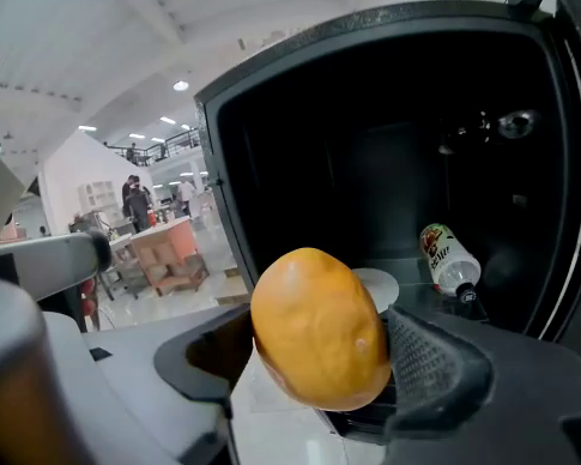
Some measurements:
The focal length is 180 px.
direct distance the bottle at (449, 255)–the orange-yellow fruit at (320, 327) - 30.4 cm
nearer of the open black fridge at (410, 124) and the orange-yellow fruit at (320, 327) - the orange-yellow fruit
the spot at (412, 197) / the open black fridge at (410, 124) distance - 17.3 cm
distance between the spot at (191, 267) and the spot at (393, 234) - 237.1 cm
